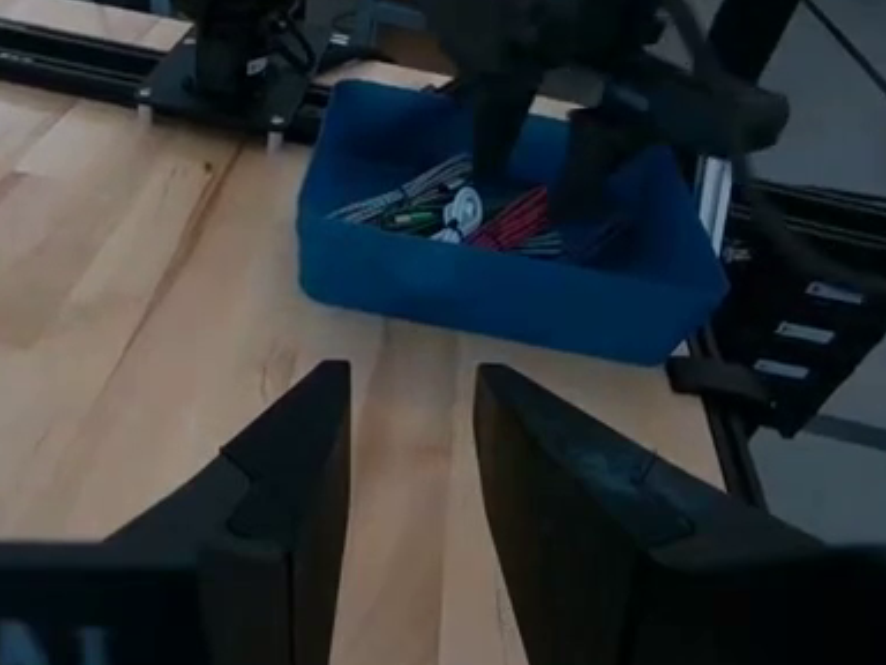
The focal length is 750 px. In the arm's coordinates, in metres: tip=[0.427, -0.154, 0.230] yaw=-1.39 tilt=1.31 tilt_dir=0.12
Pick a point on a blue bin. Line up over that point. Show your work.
Blue bin: pixel (612, 310)
Spot straight below the gripper: below the image
Error right in the image ~ 0.179 m
Error up in the image ~ 0.266 m
Image right, in the arm's axes = (cos(yaw), sin(yaw)) = (cos(-1.39), sin(-1.39)) = (0.180, -0.984)
Image up, in the arm's axes = (-sin(yaw), cos(yaw)) = (0.984, 0.180)
Move = error right * image right + error up * image up = 0.179 * (0.180, -0.984) + 0.266 * (0.984, 0.180) = (0.294, -0.128) m
Goal = tip + move = (0.427, -0.154) + (0.294, -0.128) = (0.721, -0.282) m
Length of the move = sqrt(0.294**2 + (-0.128)**2) = 0.321 m
Lined up to begin with (within 0.02 m)? 0.321 >= 0.02, so no
